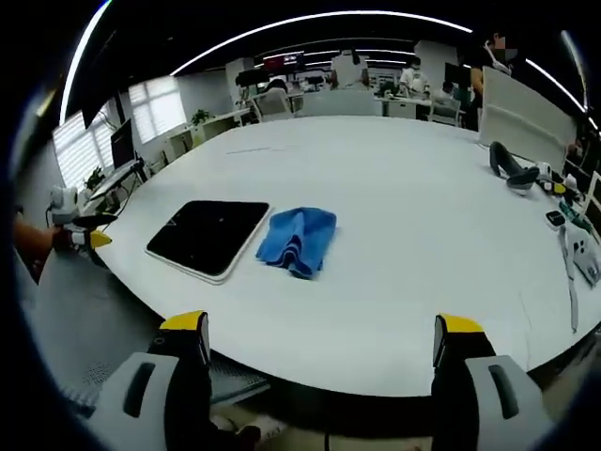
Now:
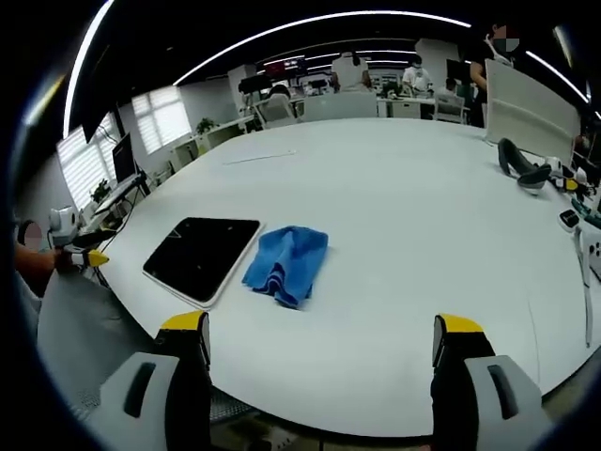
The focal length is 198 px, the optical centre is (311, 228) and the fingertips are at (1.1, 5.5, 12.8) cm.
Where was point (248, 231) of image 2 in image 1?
[257, 214]
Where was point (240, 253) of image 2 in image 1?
[251, 232]
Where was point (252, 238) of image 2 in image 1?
[261, 219]
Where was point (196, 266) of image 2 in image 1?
[205, 244]
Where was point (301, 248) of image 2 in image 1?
[311, 226]
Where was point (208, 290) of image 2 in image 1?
[219, 266]
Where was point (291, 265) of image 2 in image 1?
[304, 240]
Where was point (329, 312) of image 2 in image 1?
[338, 288]
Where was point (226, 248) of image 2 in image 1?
[236, 227]
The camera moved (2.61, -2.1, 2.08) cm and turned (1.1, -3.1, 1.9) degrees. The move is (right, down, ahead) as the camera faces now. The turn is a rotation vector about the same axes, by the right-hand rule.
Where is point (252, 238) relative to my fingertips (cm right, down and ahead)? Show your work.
In image 1: (261, 219)
Lens distortion: too large to triangulate
Estimated depth: about 27.6 cm
Right of the camera: about -8.6 cm
Down from the camera: about 1.4 cm
Offset = (right, down, depth) - fingertips = (-8.6, 1.4, 27.6) - (1.1, 5.5, 12.8) = (-9.7, -4.1, 14.8) cm
Would closing now pinch that exact spot? no
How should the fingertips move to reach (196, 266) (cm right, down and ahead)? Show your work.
In image 1: (205, 244)
Lens distortion: too large to triangulate
Estimated depth: about 24.9 cm
Right of the camera: about -16.8 cm
Down from the camera: about 5.5 cm
Offset = (right, down, depth) - fingertips = (-16.8, 5.5, 24.9) - (1.1, 5.5, 12.8) = (-17.9, 0.0, 12.1) cm
Would closing now pinch that exact spot? no
